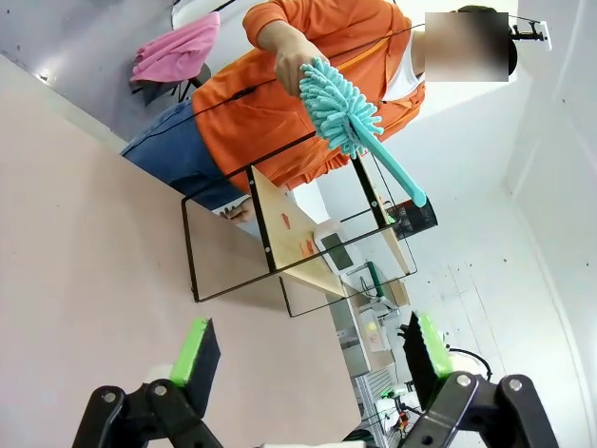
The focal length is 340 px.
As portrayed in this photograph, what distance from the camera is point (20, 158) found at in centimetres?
31.5

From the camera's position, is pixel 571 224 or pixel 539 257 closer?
pixel 571 224

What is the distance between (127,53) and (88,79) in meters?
0.618

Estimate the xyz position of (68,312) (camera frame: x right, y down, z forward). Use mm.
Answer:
(-258, 98, 319)

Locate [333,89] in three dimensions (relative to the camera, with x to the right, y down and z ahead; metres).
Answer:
(0.039, -0.153, 0.373)

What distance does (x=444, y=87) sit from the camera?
209.0cm

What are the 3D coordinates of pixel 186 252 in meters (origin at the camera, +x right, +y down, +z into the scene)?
(-0.200, 0.051, 0.594)

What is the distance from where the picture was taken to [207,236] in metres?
0.688

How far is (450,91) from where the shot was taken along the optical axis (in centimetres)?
212.4

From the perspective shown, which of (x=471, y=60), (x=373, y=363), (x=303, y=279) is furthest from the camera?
(x=373, y=363)

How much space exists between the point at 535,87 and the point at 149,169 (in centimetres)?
253.5

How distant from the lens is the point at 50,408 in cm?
24.0

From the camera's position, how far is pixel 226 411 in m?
0.496

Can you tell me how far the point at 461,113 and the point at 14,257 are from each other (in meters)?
2.668

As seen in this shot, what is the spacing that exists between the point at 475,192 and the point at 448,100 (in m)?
1.711

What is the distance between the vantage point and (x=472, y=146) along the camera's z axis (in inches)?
106.75

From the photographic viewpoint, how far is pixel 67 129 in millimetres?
412

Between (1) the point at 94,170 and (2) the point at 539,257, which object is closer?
(1) the point at 94,170

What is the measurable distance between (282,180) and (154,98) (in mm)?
1740

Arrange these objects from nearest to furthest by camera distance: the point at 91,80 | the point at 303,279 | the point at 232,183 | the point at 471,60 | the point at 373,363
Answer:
the point at 303,279, the point at 471,60, the point at 232,183, the point at 91,80, the point at 373,363

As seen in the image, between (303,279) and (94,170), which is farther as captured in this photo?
(303,279)

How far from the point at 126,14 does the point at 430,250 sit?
380.0 cm

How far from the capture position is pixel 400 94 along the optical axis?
33.76 inches
